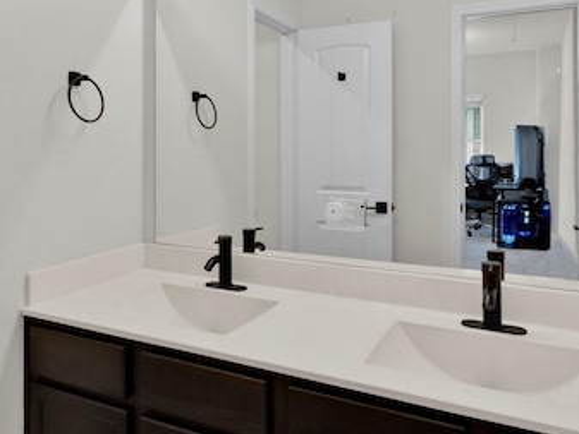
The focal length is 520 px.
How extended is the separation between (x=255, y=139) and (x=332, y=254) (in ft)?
1.62

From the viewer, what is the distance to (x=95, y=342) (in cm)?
147

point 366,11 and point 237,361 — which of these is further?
point 366,11

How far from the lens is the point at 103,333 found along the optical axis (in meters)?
1.45

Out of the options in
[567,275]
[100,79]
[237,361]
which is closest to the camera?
[237,361]

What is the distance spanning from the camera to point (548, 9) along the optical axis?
1464 mm

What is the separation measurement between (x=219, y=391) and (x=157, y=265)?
82 centimetres

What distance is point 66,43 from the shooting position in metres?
1.61

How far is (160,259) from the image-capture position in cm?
201

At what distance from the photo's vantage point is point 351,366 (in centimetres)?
121

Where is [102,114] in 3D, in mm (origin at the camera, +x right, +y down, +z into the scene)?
(-659, -363, 1778)

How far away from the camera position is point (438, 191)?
1648mm

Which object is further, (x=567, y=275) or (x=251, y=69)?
(x=251, y=69)

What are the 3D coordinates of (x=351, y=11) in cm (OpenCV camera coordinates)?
(20, -68, 168)

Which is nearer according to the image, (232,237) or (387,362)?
(387,362)

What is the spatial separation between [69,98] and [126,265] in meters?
0.65

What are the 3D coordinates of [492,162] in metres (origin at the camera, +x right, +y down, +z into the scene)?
(0.61, -0.17, 1.61)

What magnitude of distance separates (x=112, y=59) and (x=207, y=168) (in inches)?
20.9

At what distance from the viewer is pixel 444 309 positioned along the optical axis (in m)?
1.59

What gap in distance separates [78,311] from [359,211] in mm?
932

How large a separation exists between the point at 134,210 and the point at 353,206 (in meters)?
0.83

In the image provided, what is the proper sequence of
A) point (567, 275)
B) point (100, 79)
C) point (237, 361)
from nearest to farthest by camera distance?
1. point (237, 361)
2. point (567, 275)
3. point (100, 79)

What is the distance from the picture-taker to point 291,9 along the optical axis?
1.75 meters
